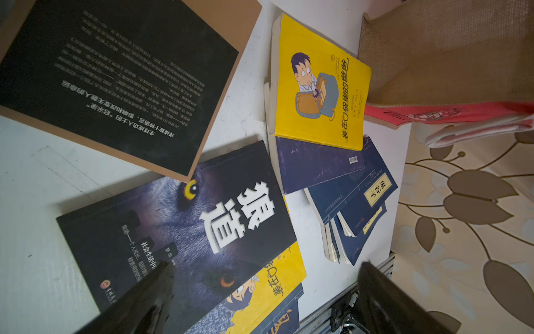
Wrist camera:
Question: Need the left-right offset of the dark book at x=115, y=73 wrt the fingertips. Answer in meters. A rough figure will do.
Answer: 0.12 meters to the left

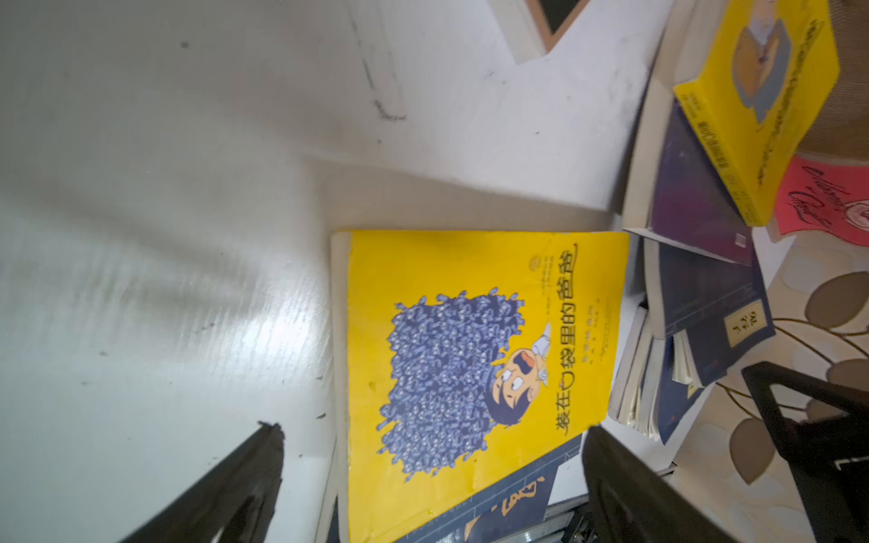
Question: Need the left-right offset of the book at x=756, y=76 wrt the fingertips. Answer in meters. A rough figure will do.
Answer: 0.23 meters to the right

